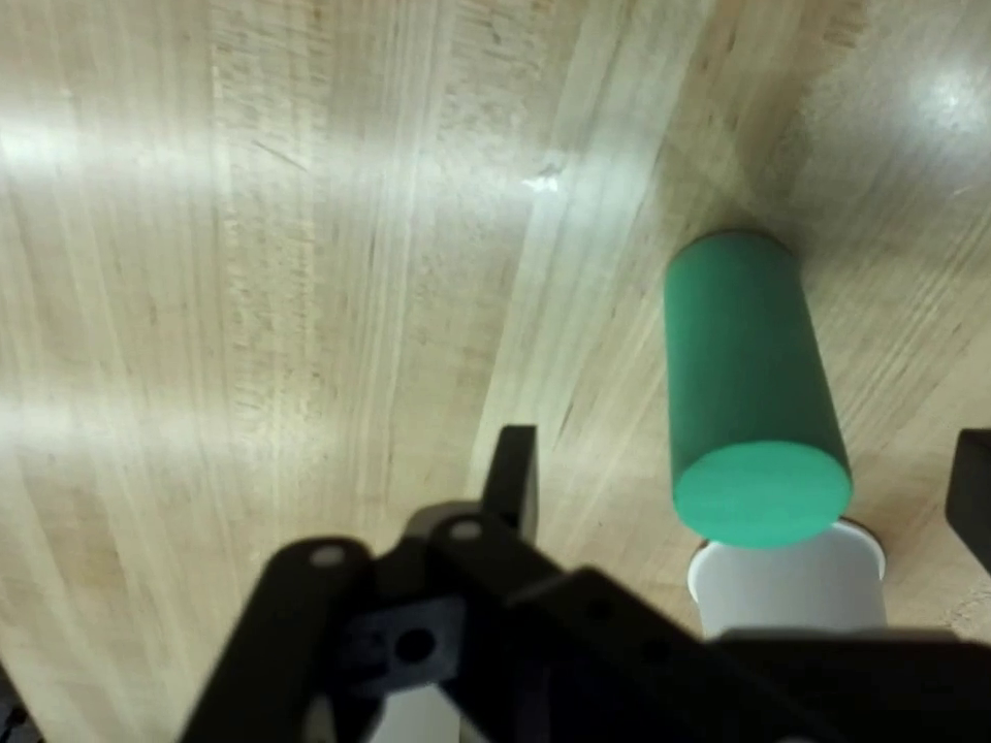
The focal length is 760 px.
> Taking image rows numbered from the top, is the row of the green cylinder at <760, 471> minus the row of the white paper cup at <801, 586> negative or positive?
Negative
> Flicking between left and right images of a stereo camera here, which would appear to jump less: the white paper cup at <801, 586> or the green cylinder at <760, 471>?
The white paper cup
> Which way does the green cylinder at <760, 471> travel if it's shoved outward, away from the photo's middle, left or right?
Right
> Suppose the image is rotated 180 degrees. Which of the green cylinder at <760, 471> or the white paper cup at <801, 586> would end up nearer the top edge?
The white paper cup
